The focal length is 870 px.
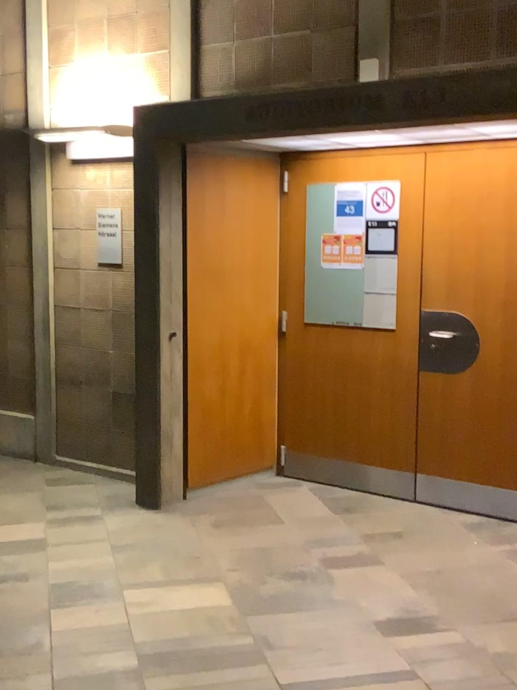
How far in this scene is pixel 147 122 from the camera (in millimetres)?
4807

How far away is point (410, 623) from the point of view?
348 cm

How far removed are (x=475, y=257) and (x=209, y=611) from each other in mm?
2429

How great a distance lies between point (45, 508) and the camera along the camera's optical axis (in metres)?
4.83

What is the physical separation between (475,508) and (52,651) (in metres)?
2.58

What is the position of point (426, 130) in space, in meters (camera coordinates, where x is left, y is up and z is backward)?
(-0.76, 0.97, -3.93)

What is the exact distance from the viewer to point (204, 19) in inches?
191

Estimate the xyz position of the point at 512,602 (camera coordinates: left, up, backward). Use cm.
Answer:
(-107, -109, -369)

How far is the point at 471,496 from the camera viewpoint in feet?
16.1

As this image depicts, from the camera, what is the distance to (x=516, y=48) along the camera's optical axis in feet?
12.7

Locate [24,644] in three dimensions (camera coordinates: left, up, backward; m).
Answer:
(0.86, -1.10, -3.24)

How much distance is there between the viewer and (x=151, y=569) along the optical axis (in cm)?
396

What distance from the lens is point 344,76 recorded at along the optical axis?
4.37 meters

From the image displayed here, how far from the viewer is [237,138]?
445 centimetres

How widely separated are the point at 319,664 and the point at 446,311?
2381 mm

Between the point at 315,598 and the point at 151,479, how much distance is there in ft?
5.17
